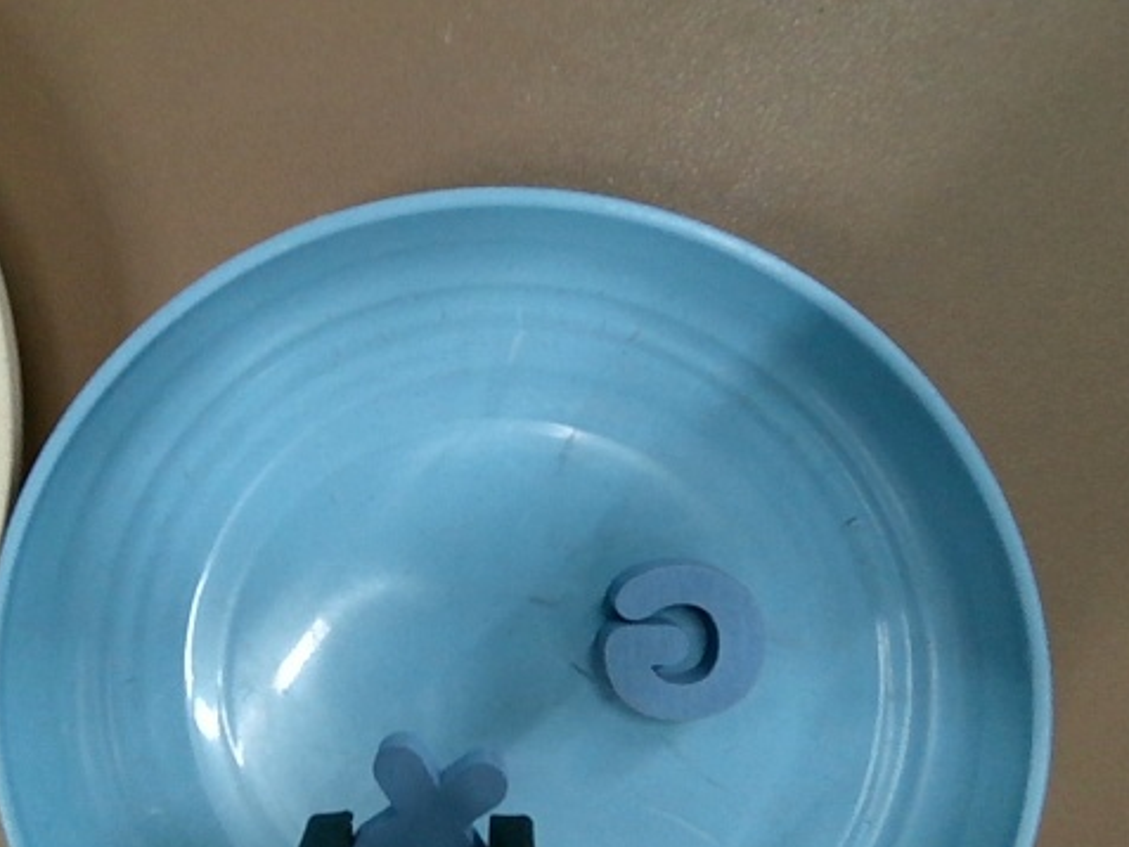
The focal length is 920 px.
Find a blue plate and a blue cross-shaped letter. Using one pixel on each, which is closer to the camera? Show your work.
Blue plate: at (339, 509), depth ≈ 18.9 cm
Blue cross-shaped letter: at (434, 810), depth ≈ 14.7 cm
Compare the depths: 14.7 < 18.9
Answer: blue cross-shaped letter
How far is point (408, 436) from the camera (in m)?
0.186
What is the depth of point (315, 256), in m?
0.161
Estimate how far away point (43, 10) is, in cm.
18.2
